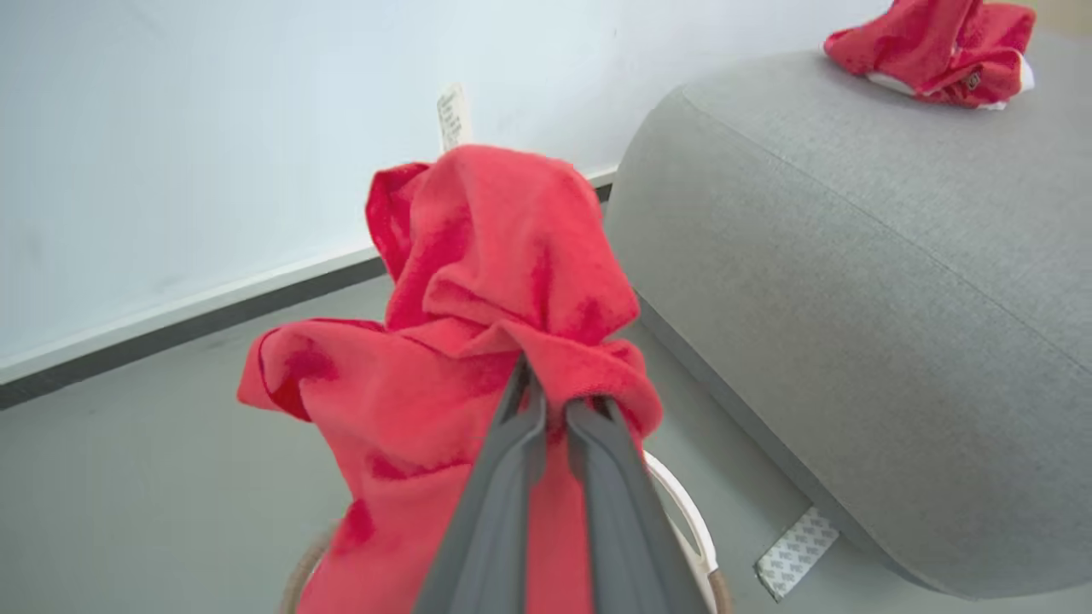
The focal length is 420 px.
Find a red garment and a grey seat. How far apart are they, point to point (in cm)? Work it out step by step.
Red garment: at (945, 45), depth ≈ 32.0 cm
Grey seat: at (850, 223), depth ≈ 32.5 cm
Gap across the image ≈ 17.1 cm
Depth gap = 32.5 - 32.0 = 0.5 cm
Distance = √(gap across the image² + depth gap²) = √(17.1² + 0.5²) = 17.1 cm
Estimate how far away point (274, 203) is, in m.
0.518
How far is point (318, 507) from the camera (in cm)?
46.1
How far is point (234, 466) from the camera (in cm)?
48.0
